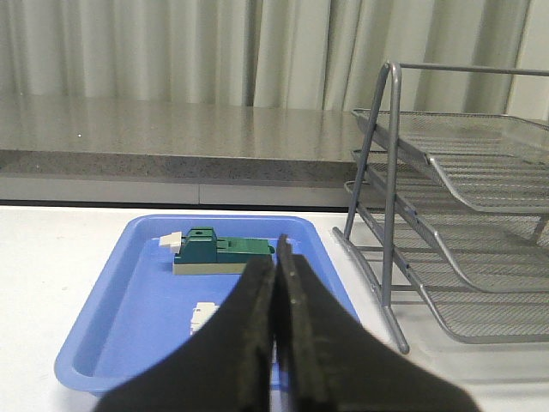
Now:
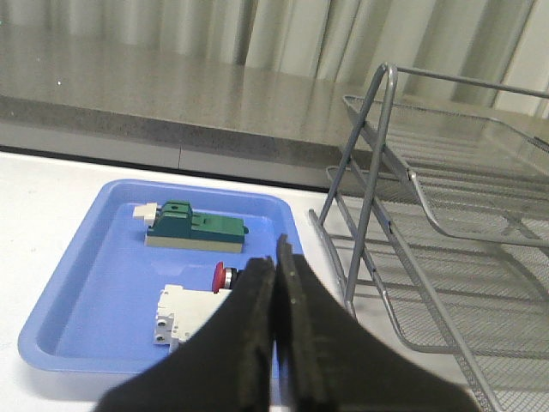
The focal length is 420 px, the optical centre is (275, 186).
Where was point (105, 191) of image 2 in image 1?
[131, 227]
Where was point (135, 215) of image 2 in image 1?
[161, 244]
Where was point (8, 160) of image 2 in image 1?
[35, 211]
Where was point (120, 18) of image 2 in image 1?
[132, 77]
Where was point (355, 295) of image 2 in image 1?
[393, 303]
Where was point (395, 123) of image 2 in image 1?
[407, 129]
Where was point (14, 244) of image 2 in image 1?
[45, 284]
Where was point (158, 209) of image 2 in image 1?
[183, 237]
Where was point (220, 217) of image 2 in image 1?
[245, 239]
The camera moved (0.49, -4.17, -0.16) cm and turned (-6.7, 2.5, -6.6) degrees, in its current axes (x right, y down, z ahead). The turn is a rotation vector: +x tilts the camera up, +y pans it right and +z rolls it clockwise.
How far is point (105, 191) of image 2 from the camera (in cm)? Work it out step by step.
Same point in image 1: (131, 227)
Lens distortion: small
Corrected for the turn = (131, 227) rotated by (6.7, -2.5, 6.6) degrees = (110, 160)
Disparity in y = 160 − 191 = -31 px
Pixels from centre = 160 − 186 = -26 px
Depth = (focal length × move down − pixels from centre × move ahead) ÷ disparity = (420 × (-4.17) − (-26) × (-0.16)) ÷ (-31) = (-1751.4 − 4.16) ÷ (-31) = -1755.56 ÷ (-31) = 56.6 cm
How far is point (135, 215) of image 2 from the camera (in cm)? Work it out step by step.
Same point in image 1: (161, 244)
Lens distortion: small
Corrected for the turn = (161, 244) rotated by (6.7, -2.5, 6.6) degrees = (139, 180)
Disparity in y = 180 − 215 = -35 px
Pixels from centre = 180 − 186 = -6 px
Depth = (focal length × move down − pixels from centre × move ahead) ÷ disparity = (420 × (-4.17) − (-6) × (-0.16)) ÷ (-35) = (-1751.4 − 0.96) ÷ (-35) = -1752.36 ÷ (-35) = 50.1 cm
